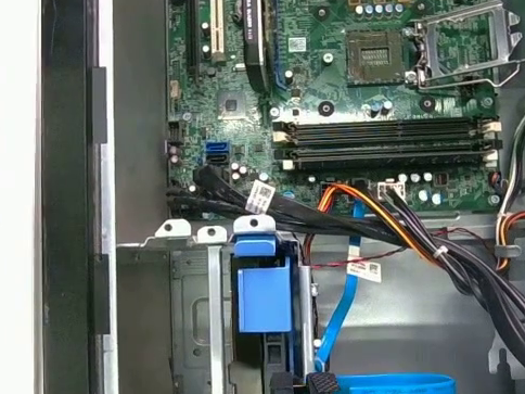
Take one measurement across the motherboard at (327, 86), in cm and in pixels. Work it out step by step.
Real span ≈ 24.3 cm
Edge pixels: (168, 86), (493, 86)
Apparent span = 493 − 168 = 325 px
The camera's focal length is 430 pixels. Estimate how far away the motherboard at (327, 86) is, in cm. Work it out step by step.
Depth = focal length × real span ÷ apparent span = 430 × 24.3 ÷ 325 = 32.2 cm
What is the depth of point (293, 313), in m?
0.187
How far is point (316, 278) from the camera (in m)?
0.333
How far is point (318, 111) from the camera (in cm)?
32.5
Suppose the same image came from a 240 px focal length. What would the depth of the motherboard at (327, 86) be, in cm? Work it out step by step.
Depth = focal length × real span ÷ apparent span = 240 × 24.3 ÷ 325 = 17.9 cm
